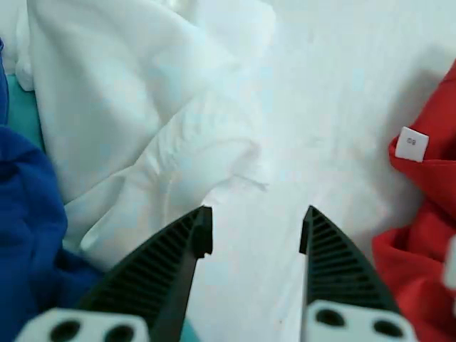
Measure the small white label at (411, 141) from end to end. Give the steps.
True size ≈ 1.6 cm
Edge pixels: (407, 159), (415, 131)
Apparent size = sqrt((415 - 407)^2 + (159 - 131)^2) = 29 px
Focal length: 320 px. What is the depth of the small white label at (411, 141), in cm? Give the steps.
Distance = focal length * true size / apparent size = 320 * 1.6 / 29 = 17.7 cm
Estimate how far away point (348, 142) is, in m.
0.197
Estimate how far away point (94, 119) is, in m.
0.168
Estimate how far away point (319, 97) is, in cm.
19.8
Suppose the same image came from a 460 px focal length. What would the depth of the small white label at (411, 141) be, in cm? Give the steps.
Distance = focal length * true size / apparent size = 460 * 1.6 / 29 = 25.4 cm
